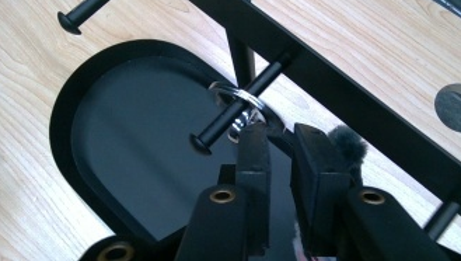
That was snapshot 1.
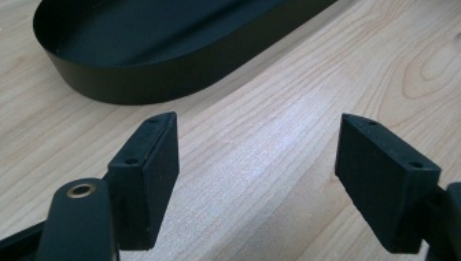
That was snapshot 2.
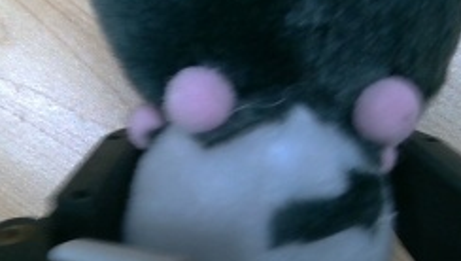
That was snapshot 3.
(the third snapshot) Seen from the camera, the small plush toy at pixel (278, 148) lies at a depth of 6 cm.
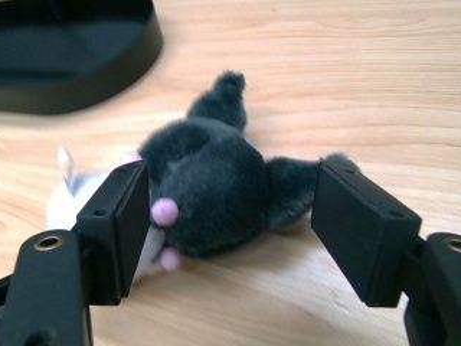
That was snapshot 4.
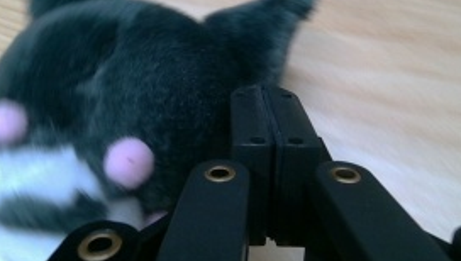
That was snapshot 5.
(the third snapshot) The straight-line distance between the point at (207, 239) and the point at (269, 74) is 3 cm.
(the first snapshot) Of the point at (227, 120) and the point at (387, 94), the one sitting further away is the point at (387, 94).
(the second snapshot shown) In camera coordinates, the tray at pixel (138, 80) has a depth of 17 cm.
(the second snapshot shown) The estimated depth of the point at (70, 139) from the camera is 17 cm.
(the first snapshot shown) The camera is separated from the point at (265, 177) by 8 cm.
